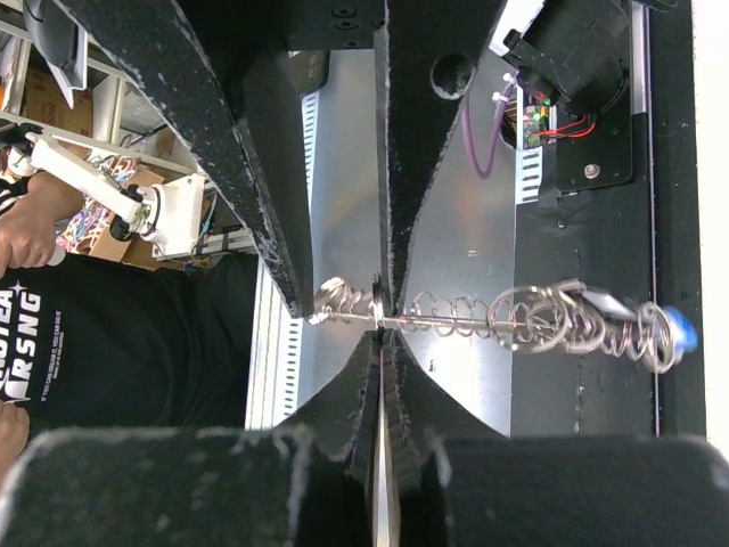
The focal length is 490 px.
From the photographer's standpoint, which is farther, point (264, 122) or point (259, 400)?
point (259, 400)

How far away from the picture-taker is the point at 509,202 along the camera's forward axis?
519mm

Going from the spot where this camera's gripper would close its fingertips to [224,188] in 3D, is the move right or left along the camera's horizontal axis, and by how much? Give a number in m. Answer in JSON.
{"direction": "left", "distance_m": 0.038}

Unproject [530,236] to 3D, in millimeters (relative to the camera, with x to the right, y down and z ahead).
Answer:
(169, -38, 494)

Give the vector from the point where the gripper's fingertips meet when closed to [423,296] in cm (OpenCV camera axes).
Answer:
(6.4, 0.8, 42.9)

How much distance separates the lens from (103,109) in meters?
2.510

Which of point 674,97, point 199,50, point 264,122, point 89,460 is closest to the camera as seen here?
point 89,460

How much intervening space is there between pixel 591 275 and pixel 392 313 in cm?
36.3

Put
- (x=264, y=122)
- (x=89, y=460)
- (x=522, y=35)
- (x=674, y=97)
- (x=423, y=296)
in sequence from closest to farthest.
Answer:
(x=89, y=460)
(x=264, y=122)
(x=522, y=35)
(x=674, y=97)
(x=423, y=296)

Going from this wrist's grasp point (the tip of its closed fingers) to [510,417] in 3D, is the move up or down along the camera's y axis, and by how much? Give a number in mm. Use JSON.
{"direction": "down", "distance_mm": 125}

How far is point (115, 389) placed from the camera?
892 mm

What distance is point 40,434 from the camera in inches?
31.87

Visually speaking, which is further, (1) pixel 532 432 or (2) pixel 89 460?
(1) pixel 532 432

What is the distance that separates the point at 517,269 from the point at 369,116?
0.326 meters

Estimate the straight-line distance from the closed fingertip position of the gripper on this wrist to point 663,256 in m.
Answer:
0.366

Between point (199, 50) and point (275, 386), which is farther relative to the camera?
point (275, 386)

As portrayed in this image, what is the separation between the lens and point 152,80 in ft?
0.304

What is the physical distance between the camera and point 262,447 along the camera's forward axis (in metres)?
0.033

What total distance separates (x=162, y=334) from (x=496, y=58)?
76.4 centimetres

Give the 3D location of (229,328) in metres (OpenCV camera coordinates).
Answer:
(-0.271, 0.112, 1.006)

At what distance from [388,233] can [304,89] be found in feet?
2.401

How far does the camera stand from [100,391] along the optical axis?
2.881 ft

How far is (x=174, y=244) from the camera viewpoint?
938 millimetres

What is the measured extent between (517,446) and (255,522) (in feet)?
0.056

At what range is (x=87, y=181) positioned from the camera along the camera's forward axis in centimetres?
84.2

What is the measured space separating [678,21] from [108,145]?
8.001ft

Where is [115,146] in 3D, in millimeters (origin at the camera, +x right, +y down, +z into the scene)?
(-1170, -599, 2364)
